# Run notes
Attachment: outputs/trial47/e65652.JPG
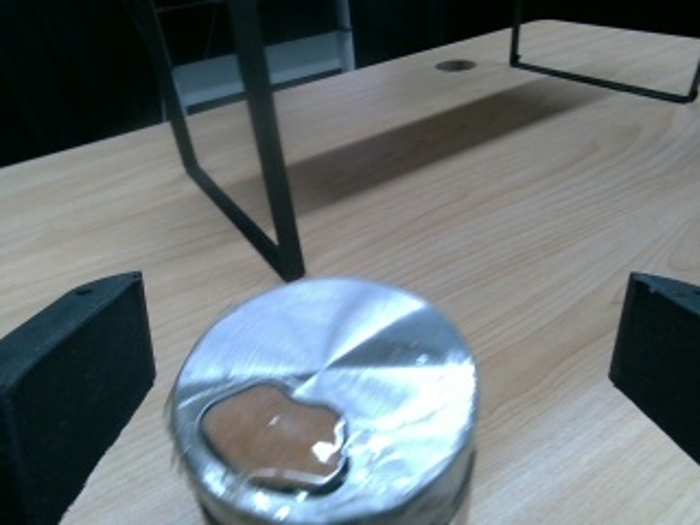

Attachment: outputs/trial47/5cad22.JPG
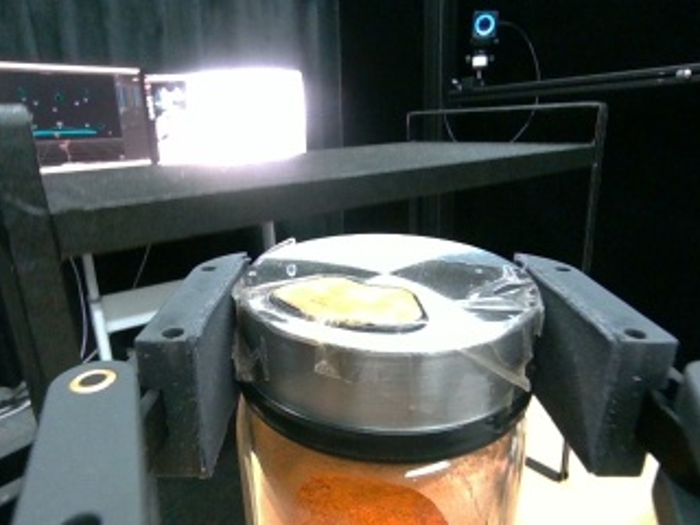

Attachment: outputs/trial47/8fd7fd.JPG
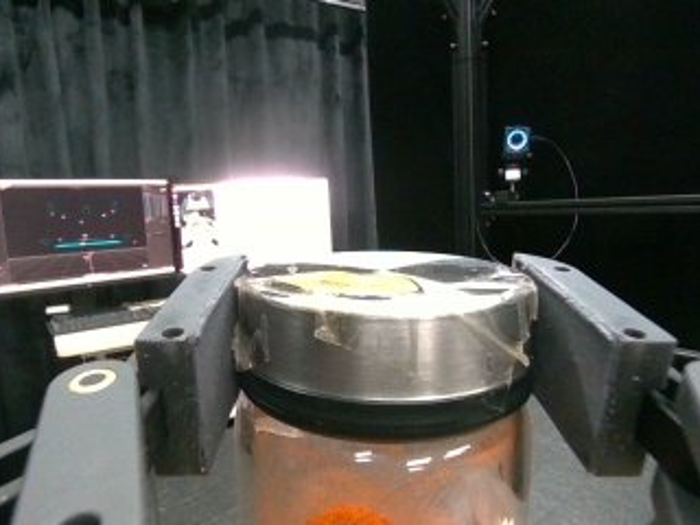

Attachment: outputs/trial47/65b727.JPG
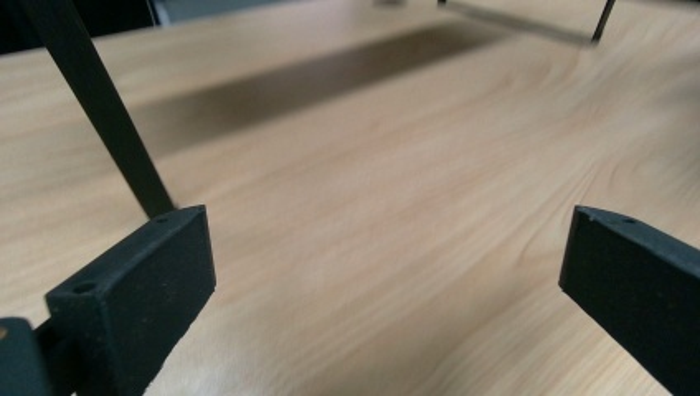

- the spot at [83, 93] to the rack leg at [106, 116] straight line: 1.2 cm.
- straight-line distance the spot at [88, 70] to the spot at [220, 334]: 11.5 cm.
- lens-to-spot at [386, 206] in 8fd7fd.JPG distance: 174.8 cm.
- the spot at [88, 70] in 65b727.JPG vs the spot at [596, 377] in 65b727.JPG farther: The spot at [88, 70] in 65b727.JPG.
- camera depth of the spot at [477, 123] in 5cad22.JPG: 148.3 cm.
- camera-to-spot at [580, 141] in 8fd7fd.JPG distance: 125.3 cm.
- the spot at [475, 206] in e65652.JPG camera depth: 27.7 cm.
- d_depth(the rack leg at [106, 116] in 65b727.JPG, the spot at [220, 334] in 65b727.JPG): 2.3 cm.
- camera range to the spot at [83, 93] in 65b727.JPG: 14.3 cm.
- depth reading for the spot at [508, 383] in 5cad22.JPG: 8.0 cm.
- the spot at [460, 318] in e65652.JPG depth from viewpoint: 20.8 cm.
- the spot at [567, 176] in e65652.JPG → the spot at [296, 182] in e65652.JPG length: 17.0 cm.
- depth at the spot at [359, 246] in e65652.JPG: 25.2 cm.
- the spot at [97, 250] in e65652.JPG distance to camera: 28.3 cm.
